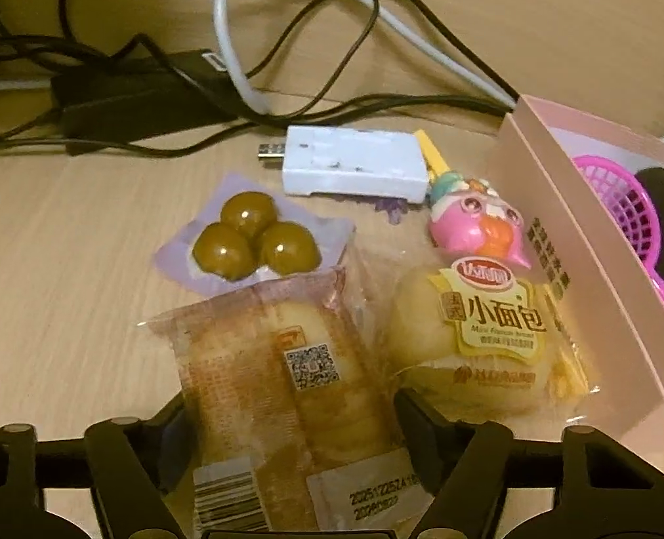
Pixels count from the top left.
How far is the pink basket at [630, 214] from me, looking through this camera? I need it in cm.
26.8 centimetres
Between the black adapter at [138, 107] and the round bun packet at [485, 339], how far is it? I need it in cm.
21.3 centimetres
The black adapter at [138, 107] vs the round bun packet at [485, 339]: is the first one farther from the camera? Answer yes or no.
yes
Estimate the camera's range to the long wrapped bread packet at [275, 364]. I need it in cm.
13.8 centimetres
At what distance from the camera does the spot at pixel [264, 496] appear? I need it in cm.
11.6 centimetres
